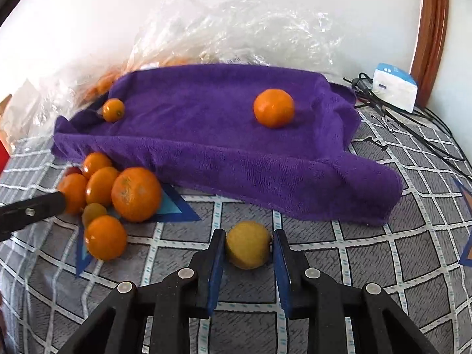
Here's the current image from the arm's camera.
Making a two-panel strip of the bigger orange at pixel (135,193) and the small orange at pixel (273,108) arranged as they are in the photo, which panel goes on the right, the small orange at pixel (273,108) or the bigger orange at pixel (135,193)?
The small orange

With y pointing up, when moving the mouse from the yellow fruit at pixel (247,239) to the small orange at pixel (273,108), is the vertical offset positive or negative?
Positive

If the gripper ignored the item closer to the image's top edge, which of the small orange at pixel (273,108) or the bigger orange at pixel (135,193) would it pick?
The bigger orange

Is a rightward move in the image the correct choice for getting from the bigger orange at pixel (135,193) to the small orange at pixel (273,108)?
Yes

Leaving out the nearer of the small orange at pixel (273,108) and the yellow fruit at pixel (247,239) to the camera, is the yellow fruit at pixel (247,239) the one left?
No

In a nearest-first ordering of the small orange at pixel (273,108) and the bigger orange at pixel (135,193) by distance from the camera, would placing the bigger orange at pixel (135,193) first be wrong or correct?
Correct

